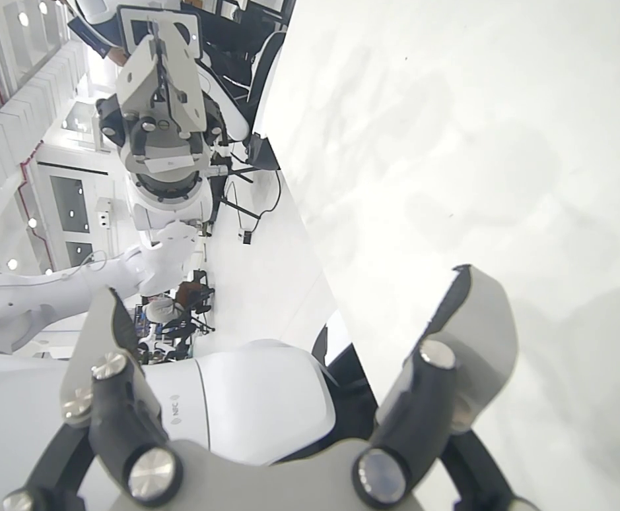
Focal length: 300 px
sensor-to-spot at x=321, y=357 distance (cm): 80.1
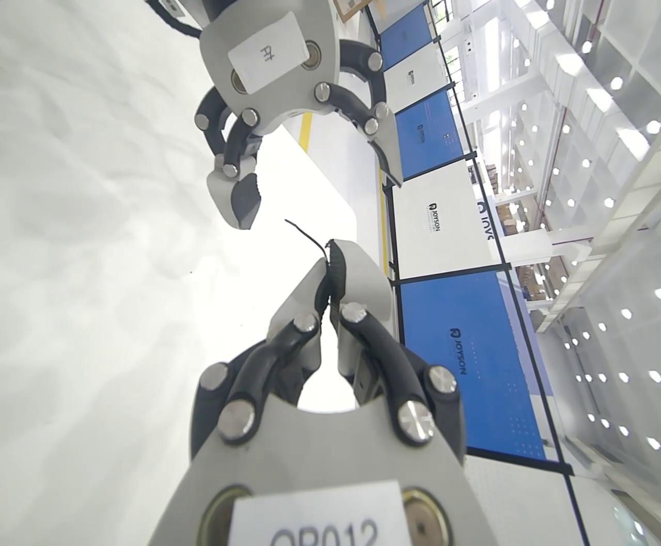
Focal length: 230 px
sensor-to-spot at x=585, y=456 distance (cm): 406.7
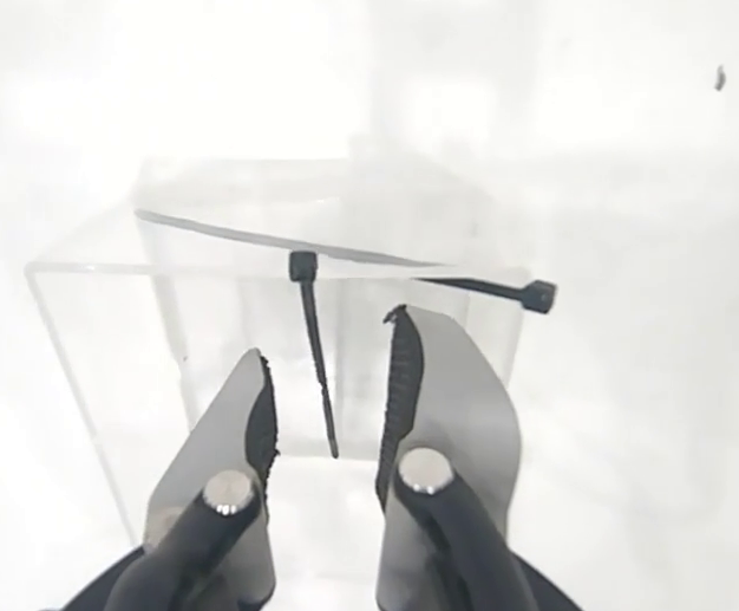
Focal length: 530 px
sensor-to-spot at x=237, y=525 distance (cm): 7.9
